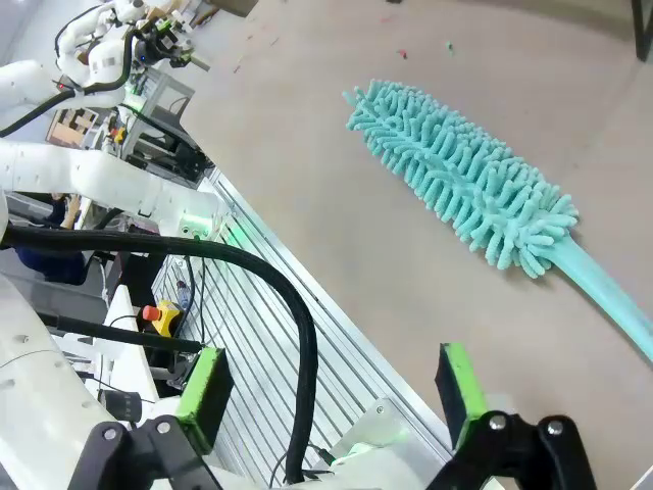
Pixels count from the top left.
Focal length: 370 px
### Is pixel (317, 244) further away from the camera than pixel (337, 19)? Return a boolean.
False

### Is pixel (559, 232) further away from the camera than pixel (130, 452)? Return a boolean.
True

### Is pixel (564, 72) further away from the camera than pixel (119, 358)? Return a boolean.
False

